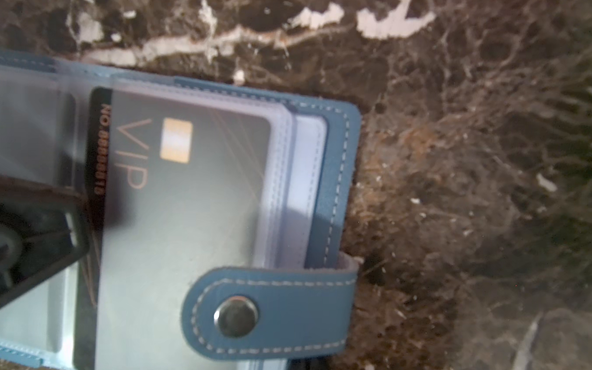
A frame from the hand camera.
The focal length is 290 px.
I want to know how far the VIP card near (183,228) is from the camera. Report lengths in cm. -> 8.8 centimetres
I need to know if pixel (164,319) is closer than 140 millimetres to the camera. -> yes
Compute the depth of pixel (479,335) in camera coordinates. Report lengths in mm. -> 84 millimetres
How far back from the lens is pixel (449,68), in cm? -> 8.4 centimetres
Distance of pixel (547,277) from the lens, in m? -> 0.081 metres
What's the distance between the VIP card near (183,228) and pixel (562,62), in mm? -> 113 millimetres
